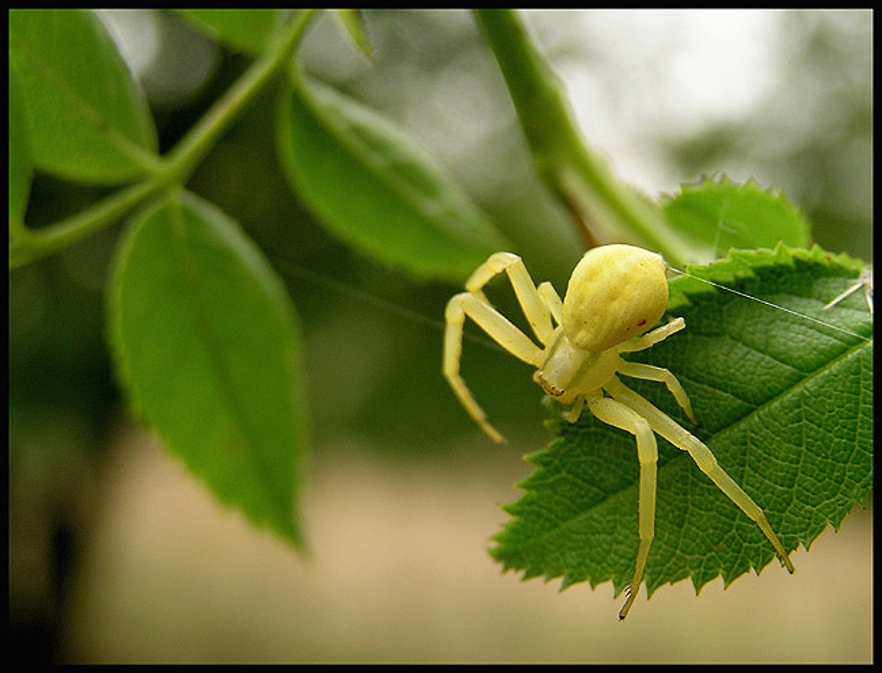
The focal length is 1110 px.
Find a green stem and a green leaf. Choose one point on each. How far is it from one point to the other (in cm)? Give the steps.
Green stem: pixel (170, 164), depth ≈ 7.1 cm
Green leaf: pixel (745, 422), depth ≈ 5.0 cm
Gap across the image ≈ 3.4 cm
Depth gap = 7.1 - 5.0 = 2.1 cm
Distance = √(gap across the image² + depth gap²) = √(3.4² + 2.1²) = 4.0 cm
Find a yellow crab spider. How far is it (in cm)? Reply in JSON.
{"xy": [596, 361], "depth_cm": 5.5}
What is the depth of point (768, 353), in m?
0.050
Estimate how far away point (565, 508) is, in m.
0.050
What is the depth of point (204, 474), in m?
0.078
